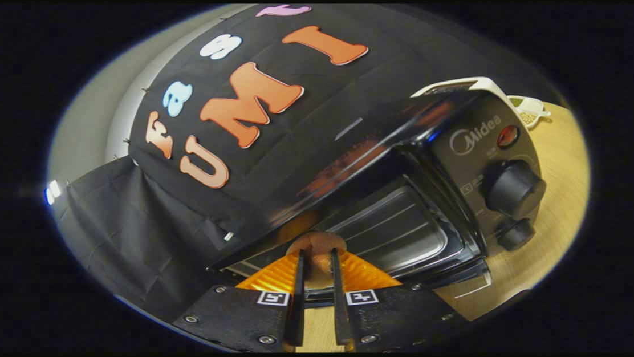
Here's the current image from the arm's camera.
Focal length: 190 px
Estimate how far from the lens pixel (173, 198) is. 987 millimetres
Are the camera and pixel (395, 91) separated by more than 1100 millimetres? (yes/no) no
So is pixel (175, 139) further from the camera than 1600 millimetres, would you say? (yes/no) no
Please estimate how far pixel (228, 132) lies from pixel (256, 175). 261 millimetres
